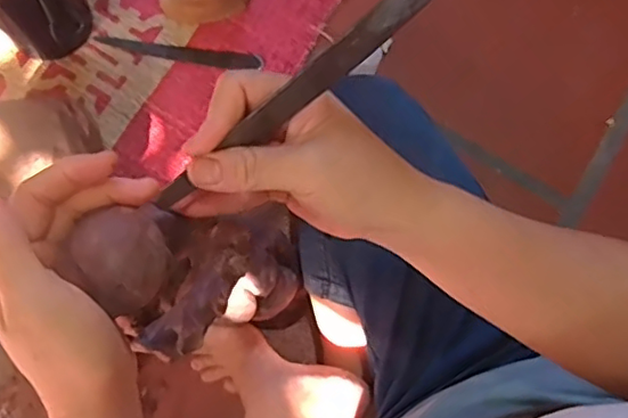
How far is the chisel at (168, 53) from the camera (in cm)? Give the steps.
Endpoints: (100, 43), (262, 62)
Actual size ≈ 19.1 cm
Size in pixels = √((262 − 100)² + (62 − 43)²) = 163 px
Focal length ≈ 640 px
Depth = focal length × actual size ÷ size in pixels = 640 × 19.1 ÷ 163 = 75.0 cm
